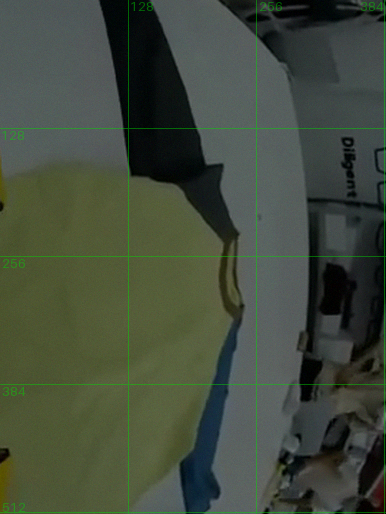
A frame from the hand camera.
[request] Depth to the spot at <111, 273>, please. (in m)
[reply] 0.238 metres.
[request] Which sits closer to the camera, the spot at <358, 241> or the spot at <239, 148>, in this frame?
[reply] The spot at <239, 148>.
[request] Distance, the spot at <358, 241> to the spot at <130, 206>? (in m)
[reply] 2.659 metres.
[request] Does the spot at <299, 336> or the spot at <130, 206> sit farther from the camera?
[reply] The spot at <299, 336>.
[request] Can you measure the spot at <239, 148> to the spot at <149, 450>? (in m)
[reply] 0.457 metres.
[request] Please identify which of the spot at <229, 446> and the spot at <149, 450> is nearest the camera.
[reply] The spot at <149, 450>.
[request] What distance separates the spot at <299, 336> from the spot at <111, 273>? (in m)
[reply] 0.994 metres.
